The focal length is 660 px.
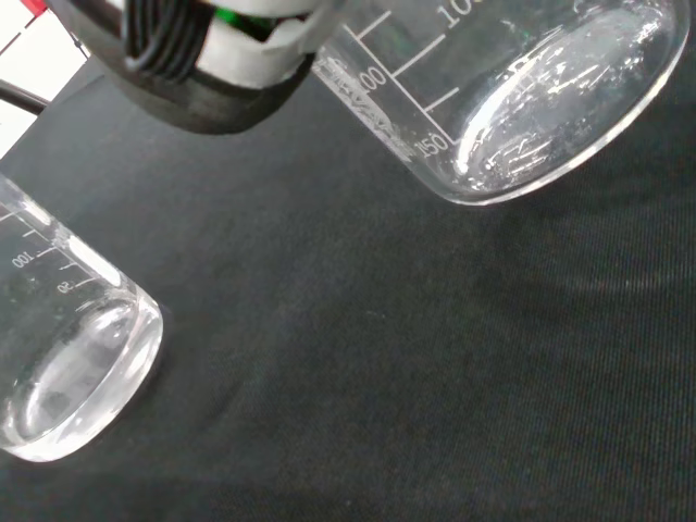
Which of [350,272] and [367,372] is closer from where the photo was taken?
[367,372]

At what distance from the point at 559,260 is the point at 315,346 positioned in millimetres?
64

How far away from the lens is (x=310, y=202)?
0.733ft

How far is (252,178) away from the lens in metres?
0.263

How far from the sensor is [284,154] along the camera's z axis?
26.0cm

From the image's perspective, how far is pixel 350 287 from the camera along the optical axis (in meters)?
0.180

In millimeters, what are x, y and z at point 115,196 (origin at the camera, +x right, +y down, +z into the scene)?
(-120, -34, 340)

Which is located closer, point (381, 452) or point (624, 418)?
point (624, 418)

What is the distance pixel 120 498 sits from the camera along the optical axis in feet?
0.573

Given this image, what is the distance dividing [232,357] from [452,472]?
0.277ft

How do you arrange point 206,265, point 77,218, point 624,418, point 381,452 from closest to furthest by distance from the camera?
point 624,418, point 381,452, point 206,265, point 77,218

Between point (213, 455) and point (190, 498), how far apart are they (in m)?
0.011

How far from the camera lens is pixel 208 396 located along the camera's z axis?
0.599ft

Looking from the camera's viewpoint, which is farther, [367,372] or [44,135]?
[44,135]

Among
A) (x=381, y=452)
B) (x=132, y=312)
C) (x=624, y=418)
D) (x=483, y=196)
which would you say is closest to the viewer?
(x=624, y=418)

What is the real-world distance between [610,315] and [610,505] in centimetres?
3.7

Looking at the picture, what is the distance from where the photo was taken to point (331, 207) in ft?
0.702

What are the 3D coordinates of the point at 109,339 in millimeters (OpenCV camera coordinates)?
(-75, 24, 207)

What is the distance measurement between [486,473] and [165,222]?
0.653ft

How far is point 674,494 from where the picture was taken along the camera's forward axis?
10.1 centimetres

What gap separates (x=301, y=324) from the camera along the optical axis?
7.12 inches

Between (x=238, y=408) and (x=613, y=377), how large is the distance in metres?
0.094

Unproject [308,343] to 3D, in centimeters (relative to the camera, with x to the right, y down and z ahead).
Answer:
(-1.1, 2.1, 17.4)
